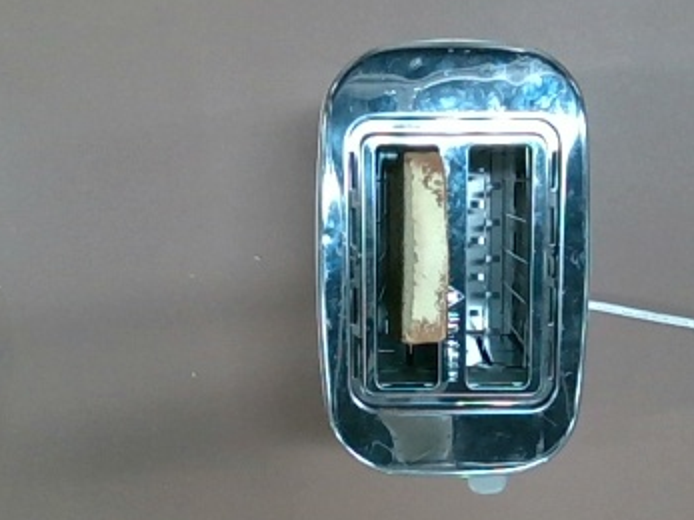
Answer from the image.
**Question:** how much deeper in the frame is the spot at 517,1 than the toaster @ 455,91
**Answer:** roughly 170 mm

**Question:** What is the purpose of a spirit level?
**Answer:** A spirit level is used to check whether a surface is perfectly horizontal or vertical.

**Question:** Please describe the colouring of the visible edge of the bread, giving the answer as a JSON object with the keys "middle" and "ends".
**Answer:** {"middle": "pale yellow", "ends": "brown"}

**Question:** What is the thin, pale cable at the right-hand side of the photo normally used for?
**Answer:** It is normally used to supply electricity to an appliance.

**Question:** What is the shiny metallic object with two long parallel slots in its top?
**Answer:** A toaster

